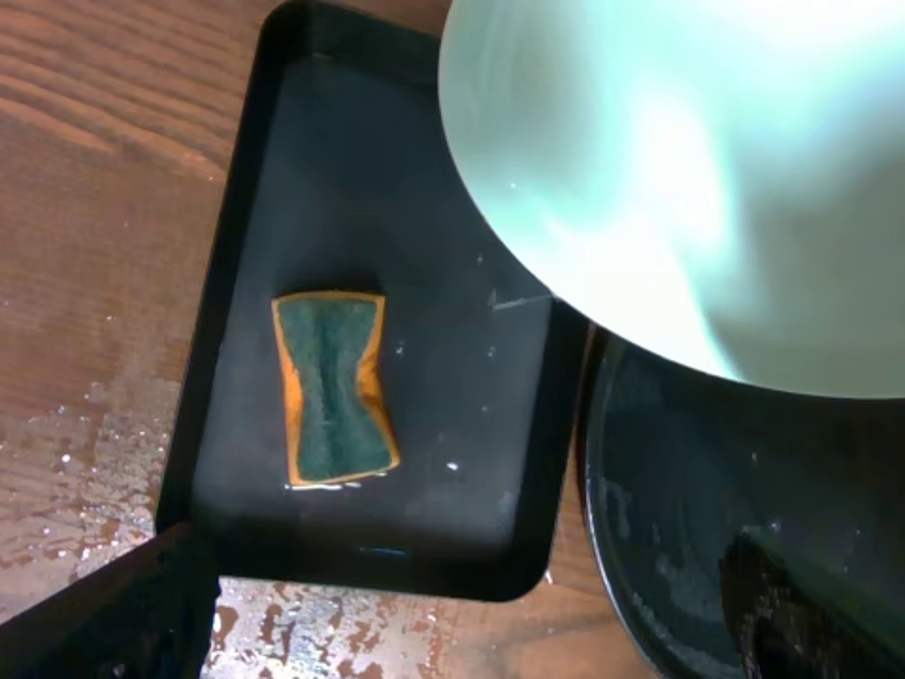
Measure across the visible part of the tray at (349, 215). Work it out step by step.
True size ≈ 19.4 cm
Endpoints: (208, 275), (581, 355)
Size in the image = sqrt((581 - 208)^2 + (355 - 275)^2) = 381 px
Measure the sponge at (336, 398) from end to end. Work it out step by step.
True size ≈ 9.2 cm
Endpoints: (326, 292), (345, 480)
Size in the image = sqrt((345 - 326)^2 + (480 - 292)^2) = 189 px
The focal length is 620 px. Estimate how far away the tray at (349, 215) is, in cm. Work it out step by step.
Depth = focal length * true size / size in the image = 620 * 19.4 / 381 = 31.6 cm
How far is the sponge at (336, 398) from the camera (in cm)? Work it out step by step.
Depth = focal length * true size / size in the image = 620 * 9.2 / 189 = 30.2 cm
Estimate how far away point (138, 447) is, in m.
0.299
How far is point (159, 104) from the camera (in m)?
0.306
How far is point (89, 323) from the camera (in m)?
0.295
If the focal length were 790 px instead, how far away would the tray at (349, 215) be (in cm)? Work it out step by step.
Depth = focal length * true size / size in the image = 790 * 19.4 / 381 = 40.2 cm
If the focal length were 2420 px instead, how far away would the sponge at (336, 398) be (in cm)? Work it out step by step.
Depth = focal length * true size / size in the image = 2420 * 9.2 / 189 = 117.8 cm
